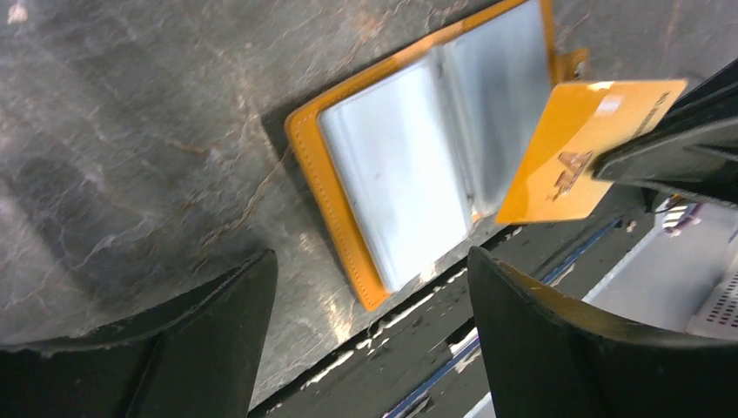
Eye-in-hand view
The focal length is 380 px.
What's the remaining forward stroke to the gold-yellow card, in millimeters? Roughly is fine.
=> 44 mm
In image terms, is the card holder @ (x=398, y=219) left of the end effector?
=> No
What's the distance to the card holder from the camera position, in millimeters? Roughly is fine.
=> 170 mm
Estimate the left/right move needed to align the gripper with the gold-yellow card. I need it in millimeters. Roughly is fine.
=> 92 mm right
